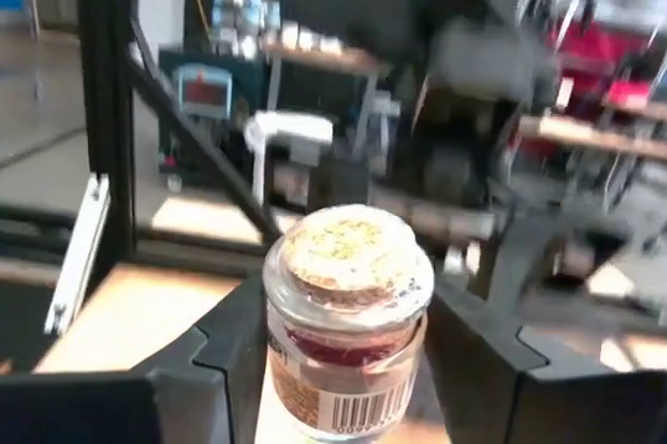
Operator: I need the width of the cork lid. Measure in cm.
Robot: 3.8
